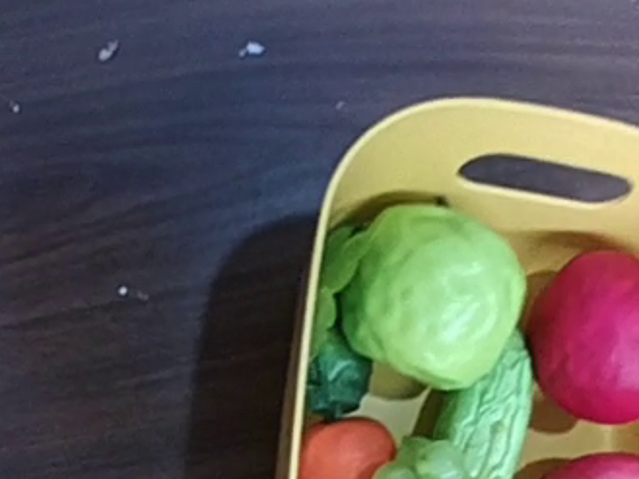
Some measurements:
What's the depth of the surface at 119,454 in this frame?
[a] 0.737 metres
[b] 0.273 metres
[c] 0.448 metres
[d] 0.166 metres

[b]

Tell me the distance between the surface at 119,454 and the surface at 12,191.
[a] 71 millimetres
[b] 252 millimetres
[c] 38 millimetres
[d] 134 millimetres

[d]

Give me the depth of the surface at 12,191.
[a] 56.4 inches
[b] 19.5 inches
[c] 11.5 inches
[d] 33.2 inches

[c]

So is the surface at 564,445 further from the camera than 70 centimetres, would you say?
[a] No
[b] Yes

[a]

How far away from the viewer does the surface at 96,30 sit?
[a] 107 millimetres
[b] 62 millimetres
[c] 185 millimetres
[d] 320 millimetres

[d]

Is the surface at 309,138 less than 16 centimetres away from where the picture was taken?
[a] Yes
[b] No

[b]

